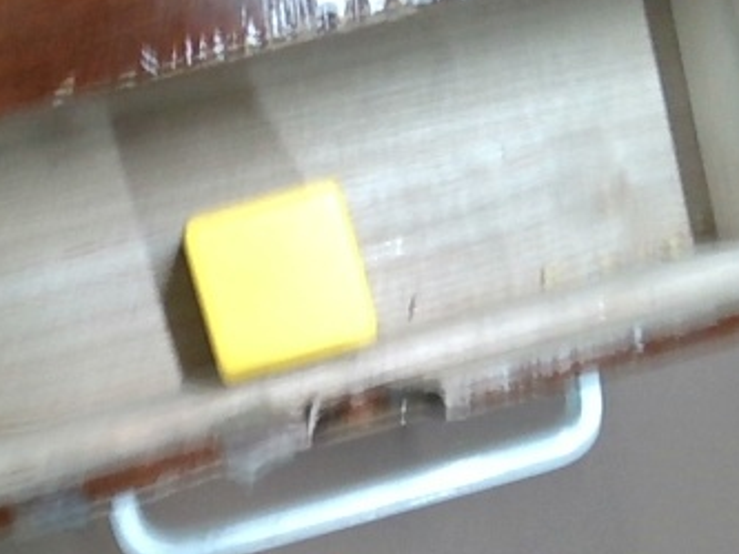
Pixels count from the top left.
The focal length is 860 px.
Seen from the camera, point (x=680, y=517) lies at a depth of 47.2 cm.
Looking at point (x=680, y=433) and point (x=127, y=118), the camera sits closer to point (x=127, y=118).
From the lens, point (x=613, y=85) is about 32.9 cm away.
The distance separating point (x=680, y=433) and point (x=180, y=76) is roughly 32.5 cm.
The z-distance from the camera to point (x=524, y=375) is 25.2 cm.
